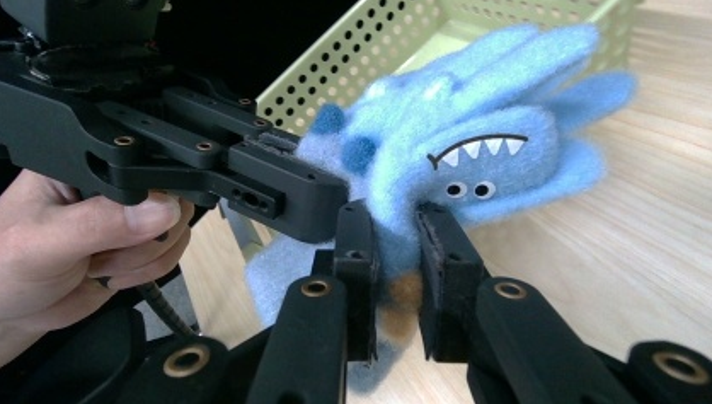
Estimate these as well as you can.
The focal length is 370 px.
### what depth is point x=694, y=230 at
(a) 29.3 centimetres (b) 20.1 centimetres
b

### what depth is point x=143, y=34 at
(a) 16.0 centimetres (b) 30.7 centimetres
a

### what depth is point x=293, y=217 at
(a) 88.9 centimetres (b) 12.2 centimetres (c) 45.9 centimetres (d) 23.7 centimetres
b

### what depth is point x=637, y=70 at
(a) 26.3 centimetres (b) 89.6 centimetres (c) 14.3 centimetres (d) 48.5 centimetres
a

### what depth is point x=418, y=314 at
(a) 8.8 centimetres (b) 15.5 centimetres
a

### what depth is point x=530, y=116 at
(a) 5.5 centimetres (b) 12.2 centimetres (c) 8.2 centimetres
c

